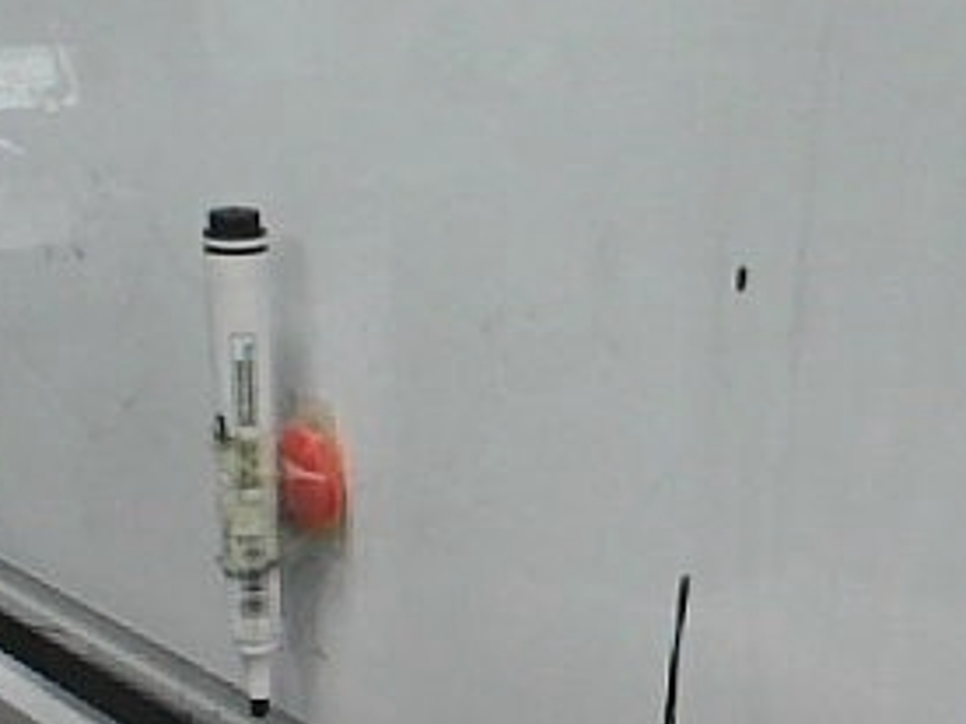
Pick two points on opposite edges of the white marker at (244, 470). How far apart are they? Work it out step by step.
Physical size ≈ 13.5 cm
Edge pixels: (234, 207), (255, 714)
Size in the image = √((255 − 234)² + (714 − 207)²) = 507 px
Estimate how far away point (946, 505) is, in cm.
30.1
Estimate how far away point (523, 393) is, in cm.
37.5
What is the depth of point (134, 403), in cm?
50.5
